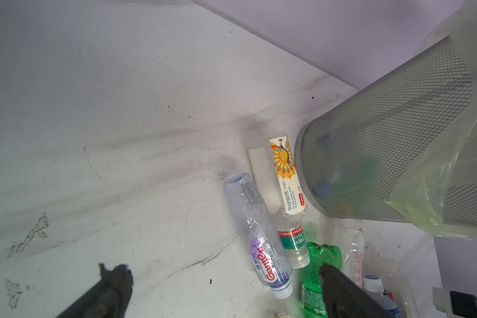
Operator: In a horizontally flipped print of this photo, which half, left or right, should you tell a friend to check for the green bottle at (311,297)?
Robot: left
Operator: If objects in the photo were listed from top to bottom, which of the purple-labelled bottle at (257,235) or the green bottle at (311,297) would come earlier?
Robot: the purple-labelled bottle
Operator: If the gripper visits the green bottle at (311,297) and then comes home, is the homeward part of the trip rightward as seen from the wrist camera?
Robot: no
